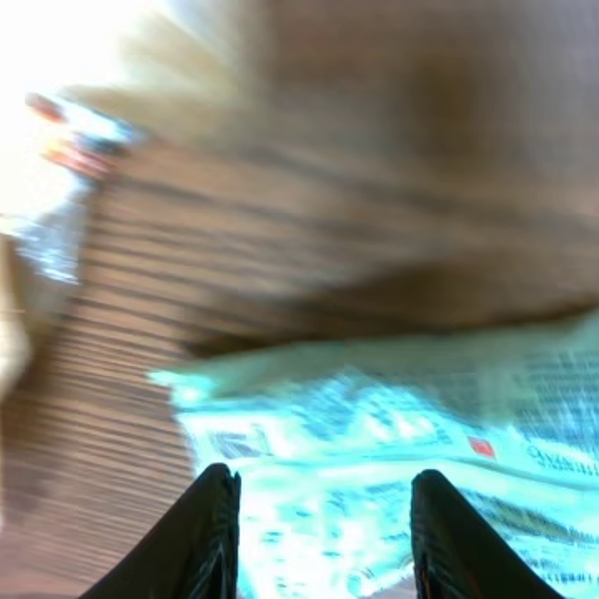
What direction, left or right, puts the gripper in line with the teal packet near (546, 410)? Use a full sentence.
From the hand's current position, the teal packet near (546, 410) is to the right.
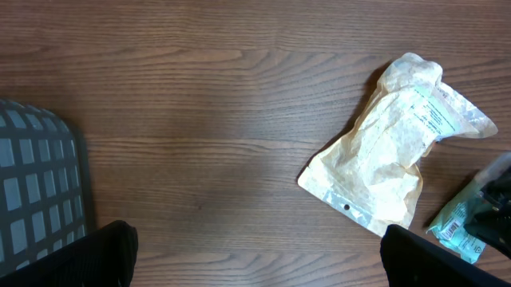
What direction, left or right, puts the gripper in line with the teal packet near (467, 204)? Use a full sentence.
From the hand's current position, the teal packet near (467, 204) is to the right.
